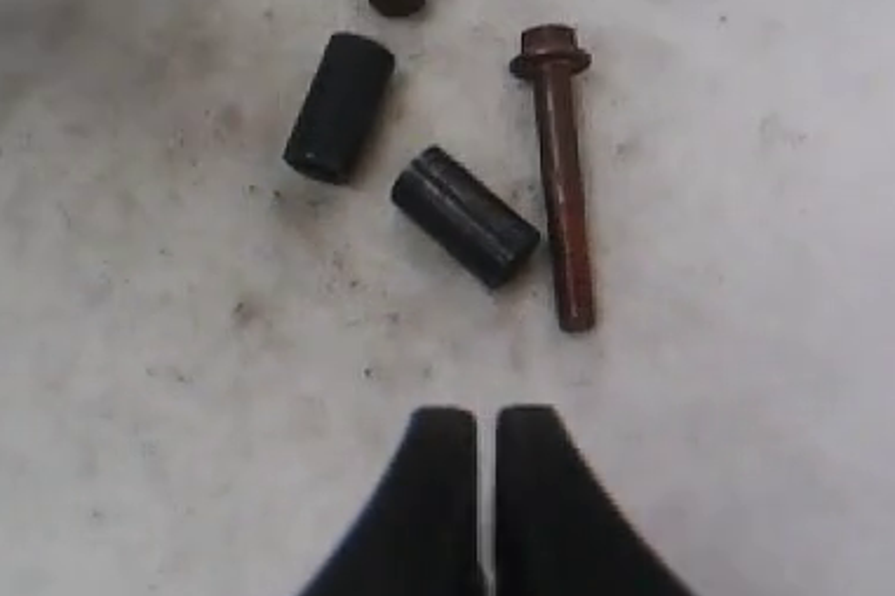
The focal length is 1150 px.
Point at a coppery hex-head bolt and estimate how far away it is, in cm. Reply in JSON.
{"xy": [548, 59], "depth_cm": 28.3}
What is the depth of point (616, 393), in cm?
26.9
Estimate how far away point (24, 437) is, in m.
0.267
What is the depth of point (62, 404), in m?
0.269
